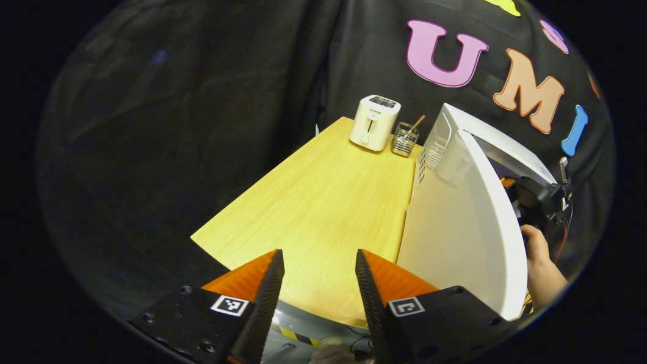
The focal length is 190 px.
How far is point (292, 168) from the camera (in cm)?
45.8
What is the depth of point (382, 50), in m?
0.644
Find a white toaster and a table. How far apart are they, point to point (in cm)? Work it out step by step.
White toaster: at (375, 123), depth ≈ 56.1 cm
Table: at (322, 207), depth ≈ 37.5 cm
Difference in the image plane ≈ 29.3 cm
Depth difference = 56.1 - 37.5 = 18.6 cm
Straight-line distance = sqrt(difference in the image plane^2 + depth difference^2) = sqrt(29.3^2 + 18.6^2) = 34.7 cm
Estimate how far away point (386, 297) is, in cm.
7.3
